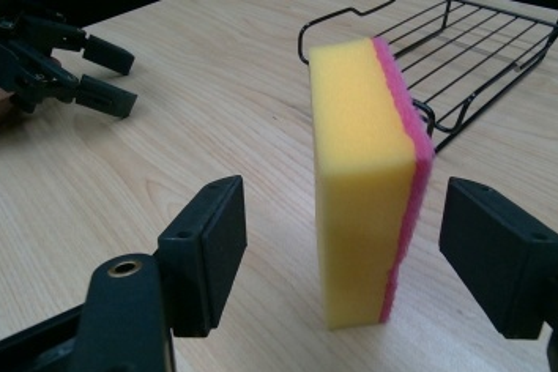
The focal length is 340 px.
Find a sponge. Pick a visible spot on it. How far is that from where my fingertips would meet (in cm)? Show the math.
Where the fingertips would meet: at (343, 209), depth ≈ 11.2 cm
Sponge: at (374, 145), depth ≈ 9.0 cm
Ahead = object depth − fingertip depth = 9.0 − 11.2 = -2.2 cm
Right of the fingertips ≈ 0.6 cm
Down from the fingertips ≈ -1.8 cm
Straight-line distance = √(ahead² + right² + down²) = √((-2.2)² + 0.6² + (-1.8)²) = 2.9 cm
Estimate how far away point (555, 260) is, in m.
0.068
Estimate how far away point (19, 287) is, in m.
0.189
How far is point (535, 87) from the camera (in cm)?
29.4
